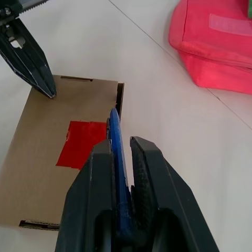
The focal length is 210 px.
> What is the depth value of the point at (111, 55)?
It's roughly 0.326 m from the lens.
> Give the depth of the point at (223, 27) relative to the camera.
It's 0.353 m away.
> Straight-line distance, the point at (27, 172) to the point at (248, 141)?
Roughly 0.265 m in a straight line.
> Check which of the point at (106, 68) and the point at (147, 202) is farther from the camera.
It would be the point at (106, 68).
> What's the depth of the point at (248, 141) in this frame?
Close to 0.278 m.
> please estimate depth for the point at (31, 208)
Close to 0.144 m.
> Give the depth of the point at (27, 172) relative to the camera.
About 0.158 m.
